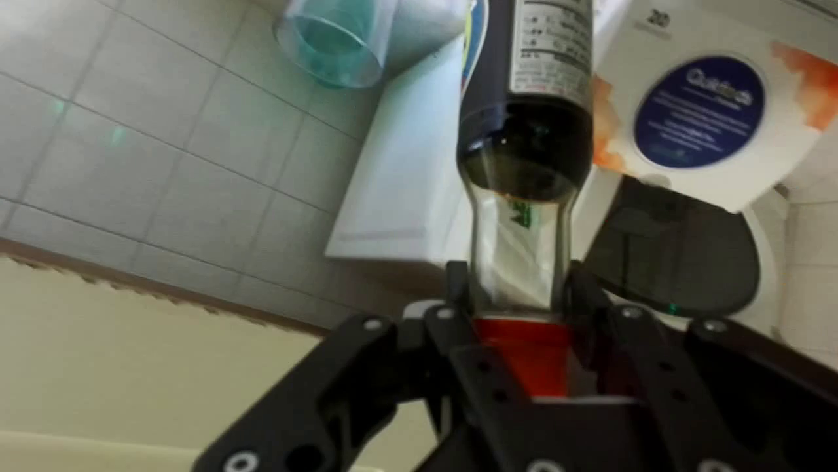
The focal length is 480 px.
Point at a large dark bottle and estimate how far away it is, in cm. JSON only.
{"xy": [525, 146], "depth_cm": 14.9}
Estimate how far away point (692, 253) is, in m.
0.548
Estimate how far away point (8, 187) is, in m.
0.448
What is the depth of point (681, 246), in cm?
54.3
